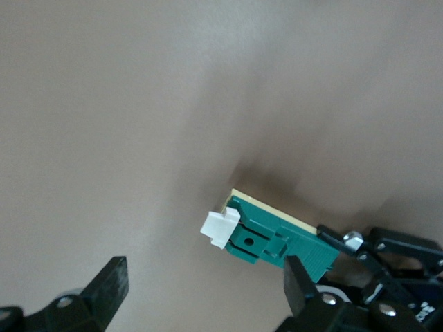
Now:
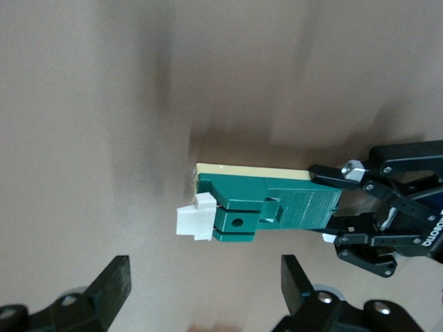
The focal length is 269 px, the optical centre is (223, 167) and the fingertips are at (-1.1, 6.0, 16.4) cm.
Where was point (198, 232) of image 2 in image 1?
[216, 237]
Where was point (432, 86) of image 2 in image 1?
[434, 196]
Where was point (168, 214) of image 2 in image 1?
[194, 221]
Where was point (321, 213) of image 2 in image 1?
[317, 266]
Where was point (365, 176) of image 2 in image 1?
[361, 247]
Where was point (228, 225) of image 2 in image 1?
[241, 241]
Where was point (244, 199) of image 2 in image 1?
[261, 224]
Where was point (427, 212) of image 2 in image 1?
[408, 298]
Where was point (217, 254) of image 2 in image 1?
[216, 276]
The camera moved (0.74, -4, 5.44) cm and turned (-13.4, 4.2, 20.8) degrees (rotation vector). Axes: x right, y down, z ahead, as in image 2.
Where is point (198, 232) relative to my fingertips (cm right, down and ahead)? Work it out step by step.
Match in image 1: (216, 237)
Lens distortion: small
Without the rotation = (216, 237) rotated by (13.4, -4.2, -20.8) degrees = (211, 175)
Shift in y = 175 - 232 = -57 px
Pixels from centre = 175 - 167 = 8 px
Depth = (focal length * move down - pixels from centre * move ahead) / shift = (269 * (-4) - 8 * 5.44) / (-57) = (-1076 - 43.52) / (-57) = -1119.52 / (-57) = 19.6 cm
Right of the camera = (x - centre x) * depth / focal length = (198 - 223) * 19.6 / 269 = -1.8 cm
Down from the camera = (y - centre y) * depth / focal length = (232 - 167) * 19.6 / 269 = 4.7 cm
Offset = (right, down, depth) - fingertips = (-1.8, 4.7, 19.6) - (-1.1, 6.0, 16.4) = (-0.7, -1.3, 3.2) cm
Between the fingers? no
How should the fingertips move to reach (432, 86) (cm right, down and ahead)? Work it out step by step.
Match in image 1: (434, 196)
Lens distortion: small
Without the rotation = (434, 196) rotated by (13.4, -4.2, -20.8) degrees = (396, 62)
Shift in x = 396 - 432 = -36 px
Pixels from centre = 396 - 223 = 173 px
Depth = (focal length * move right - pixels from centre * move ahead) / shift = (269 * 0.74 - 173 * 5.44) / (-36) = (199.06 - 941.12) / (-36) = -742.06 / (-36) = 20.6 cm
Right of the camera ≈ 16.2 cm
Down from the camera ≈ -6.3 cm
Offset = (right, down, depth) - fingertips = (16.2, -6.3, 20.6) - (-1.1, 6.0, 16.4) = (17.3, -12.3, 4.2) cm
Between the fingers? no
